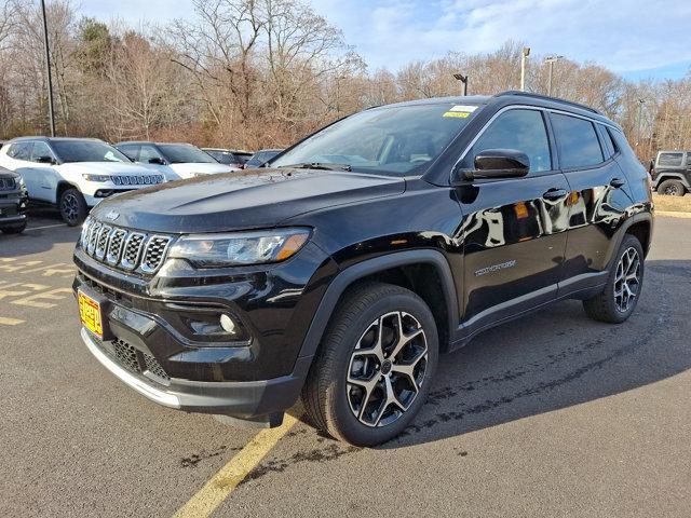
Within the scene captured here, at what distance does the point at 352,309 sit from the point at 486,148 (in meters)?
1.43

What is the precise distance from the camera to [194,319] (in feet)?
7.13

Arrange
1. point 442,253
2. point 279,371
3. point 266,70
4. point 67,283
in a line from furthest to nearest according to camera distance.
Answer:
point 266,70, point 67,283, point 442,253, point 279,371

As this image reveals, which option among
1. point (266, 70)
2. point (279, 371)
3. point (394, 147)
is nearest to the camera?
point (279, 371)

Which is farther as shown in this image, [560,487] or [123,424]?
[123,424]

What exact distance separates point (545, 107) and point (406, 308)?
2094 millimetres

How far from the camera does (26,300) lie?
16.8 feet

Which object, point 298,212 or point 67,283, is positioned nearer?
point 298,212

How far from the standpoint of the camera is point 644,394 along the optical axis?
3.33 m

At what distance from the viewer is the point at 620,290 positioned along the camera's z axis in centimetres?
456

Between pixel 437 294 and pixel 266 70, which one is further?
pixel 266 70

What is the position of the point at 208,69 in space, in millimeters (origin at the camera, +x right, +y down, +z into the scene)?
(-8416, -11676, 32500)

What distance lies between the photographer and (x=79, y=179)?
31.3 feet

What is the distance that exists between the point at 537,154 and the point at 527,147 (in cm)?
11

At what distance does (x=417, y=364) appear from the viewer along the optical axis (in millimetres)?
2811

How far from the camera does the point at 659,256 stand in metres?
7.98

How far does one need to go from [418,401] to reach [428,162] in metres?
1.32

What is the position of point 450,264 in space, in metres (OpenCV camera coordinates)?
(0.56, 0.03, 2.83)

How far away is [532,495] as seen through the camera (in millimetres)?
2332

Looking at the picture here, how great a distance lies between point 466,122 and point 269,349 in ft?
6.11

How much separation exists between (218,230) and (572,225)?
2.67 m

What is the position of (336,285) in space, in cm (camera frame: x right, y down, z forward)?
(-4, 12, 231)

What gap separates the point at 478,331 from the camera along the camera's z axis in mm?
3146
